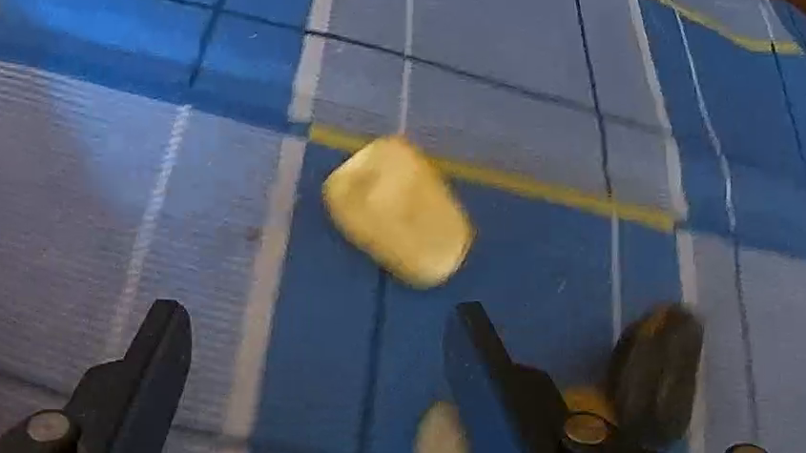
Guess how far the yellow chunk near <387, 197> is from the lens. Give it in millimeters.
172 millimeters.
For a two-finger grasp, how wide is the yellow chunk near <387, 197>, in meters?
0.047 meters.
